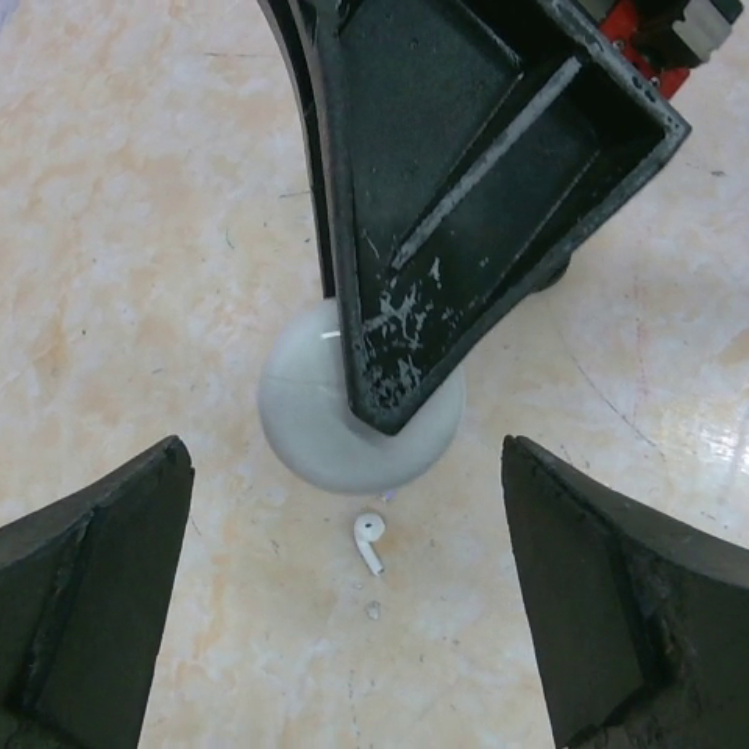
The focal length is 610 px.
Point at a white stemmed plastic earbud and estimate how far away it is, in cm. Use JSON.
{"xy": [369, 529], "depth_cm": 33.0}
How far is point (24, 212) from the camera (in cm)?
48.5
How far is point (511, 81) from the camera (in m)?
0.11
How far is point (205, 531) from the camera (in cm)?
36.4
